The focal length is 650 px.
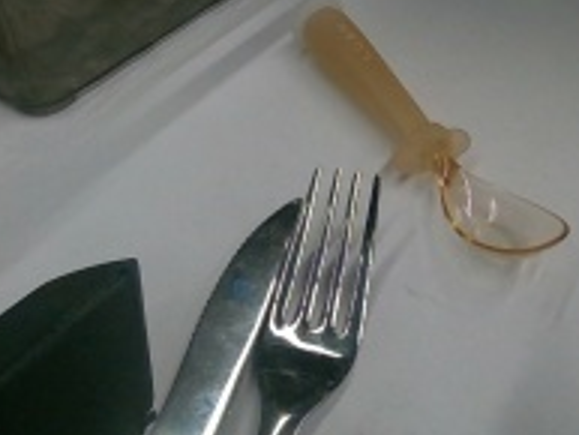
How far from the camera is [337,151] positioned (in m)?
0.21

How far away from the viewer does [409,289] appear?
0.17m

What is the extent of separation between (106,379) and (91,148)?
13.8 centimetres

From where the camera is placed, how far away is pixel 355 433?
142mm

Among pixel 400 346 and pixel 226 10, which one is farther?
pixel 226 10

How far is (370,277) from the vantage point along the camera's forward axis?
17.1 centimetres

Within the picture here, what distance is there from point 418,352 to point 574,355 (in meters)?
0.04

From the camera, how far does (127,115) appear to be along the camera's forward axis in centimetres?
21.7

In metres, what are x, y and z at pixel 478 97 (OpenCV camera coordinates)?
(0.067, -0.043, 0.224)

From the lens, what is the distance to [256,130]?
212mm

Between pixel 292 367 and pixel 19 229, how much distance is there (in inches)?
3.36

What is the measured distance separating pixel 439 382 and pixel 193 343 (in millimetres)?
59

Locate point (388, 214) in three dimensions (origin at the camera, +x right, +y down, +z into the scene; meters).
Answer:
(0.029, -0.001, 0.187)

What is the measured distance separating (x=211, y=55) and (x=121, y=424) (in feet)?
0.58

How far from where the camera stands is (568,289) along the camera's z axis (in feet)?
0.55

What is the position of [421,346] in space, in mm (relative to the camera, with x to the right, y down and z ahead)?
(33, 32, 157)

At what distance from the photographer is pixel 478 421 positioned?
14.3 cm

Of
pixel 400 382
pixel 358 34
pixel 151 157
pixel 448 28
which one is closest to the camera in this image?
pixel 400 382

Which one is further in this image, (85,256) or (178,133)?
(178,133)

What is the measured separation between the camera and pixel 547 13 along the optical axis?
264 mm

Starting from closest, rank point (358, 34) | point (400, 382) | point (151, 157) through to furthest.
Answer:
1. point (400, 382)
2. point (151, 157)
3. point (358, 34)

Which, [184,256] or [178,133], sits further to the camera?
[178,133]

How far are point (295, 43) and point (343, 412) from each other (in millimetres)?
148
